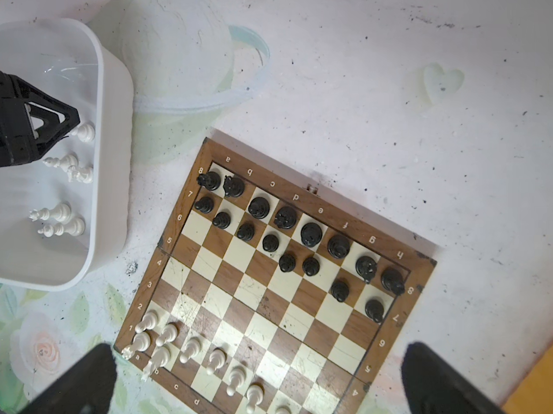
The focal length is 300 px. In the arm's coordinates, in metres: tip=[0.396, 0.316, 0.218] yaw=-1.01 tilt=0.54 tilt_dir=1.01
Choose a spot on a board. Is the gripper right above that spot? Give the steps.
Board: pixel (256, 291)
Where the gripper would land: (306, 249)
Error right in the picture ≈ -0.048 m
Error up in the picture ≈ -0.039 m
Picture right, in the arm's axes = (cos(yaw), sin(yaw)) = (cos(-1.01), sin(-1.01)) = (0.532, -0.847)
Picture up, in the arm's axes = (-sin(yaw), cos(yaw)) = (0.847, 0.532)
Move = error right · picture right + error up · picture up = -0.048 · (0.532, -0.847) + (-0.039) · (0.847, 0.532) = (-0.059, 0.020) m
Target = tip + move = (0.396, 0.316) + (-0.059, 0.020) = (0.337, 0.336) m
Length of the move = √((-0.059)² + 0.020²) = 0.062 m
Lined up (within 0.02 m)? 0.062 ≥ 0.02, so no
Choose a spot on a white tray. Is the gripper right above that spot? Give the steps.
White tray: pixel (114, 94)
Where the gripper would land: (306, 249)
Error right in the picture ≈ -0.187 m
Error up in the picture ≈ 0.142 m
Picture right, in the arm's axes = (cos(yaw), sin(yaw)) = (cos(-1.01), sin(-1.01)) = (0.532, -0.847)
Picture up, in the arm's axes = (-sin(yaw), cos(yaw)) = (0.847, 0.532)
Move = error right · picture right + error up · picture up = -0.187 · (0.532, -0.847) + 0.142 · (0.847, 0.532) = (0.021, 0.234) m
Target = tip + move = (0.396, 0.316) + (0.021, 0.234) = (0.417, 0.550) m
Length of the move = √(0.021² + 0.234²) = 0.235 m
Lined up (within 0.02 m)? 0.235 ≥ 0.02, so no
